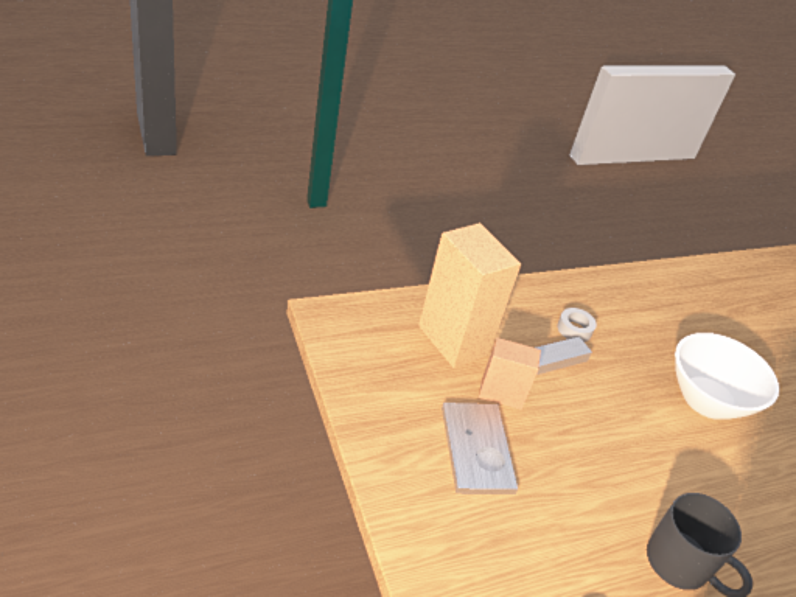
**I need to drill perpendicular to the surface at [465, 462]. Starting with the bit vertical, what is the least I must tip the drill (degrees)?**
0°.

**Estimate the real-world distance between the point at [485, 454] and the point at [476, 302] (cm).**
18.6cm.

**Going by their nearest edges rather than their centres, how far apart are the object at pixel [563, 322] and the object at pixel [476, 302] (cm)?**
12.8cm.

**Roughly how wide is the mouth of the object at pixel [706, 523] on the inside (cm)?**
7.3cm.

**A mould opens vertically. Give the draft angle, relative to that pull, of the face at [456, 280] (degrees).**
0°.

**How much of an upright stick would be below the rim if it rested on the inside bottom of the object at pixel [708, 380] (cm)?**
5.4cm.

